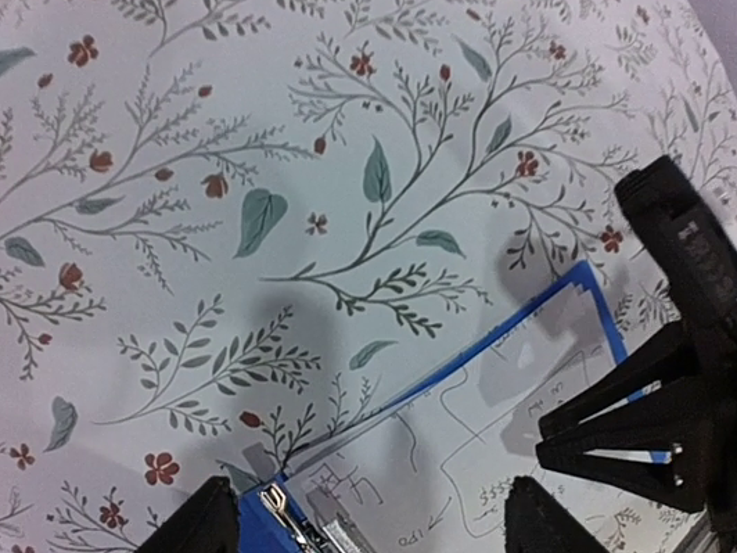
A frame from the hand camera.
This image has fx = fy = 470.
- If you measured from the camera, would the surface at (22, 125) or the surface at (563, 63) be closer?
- the surface at (22, 125)
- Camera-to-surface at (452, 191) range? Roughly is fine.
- 235 mm
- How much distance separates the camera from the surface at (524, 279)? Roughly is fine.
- 244 mm
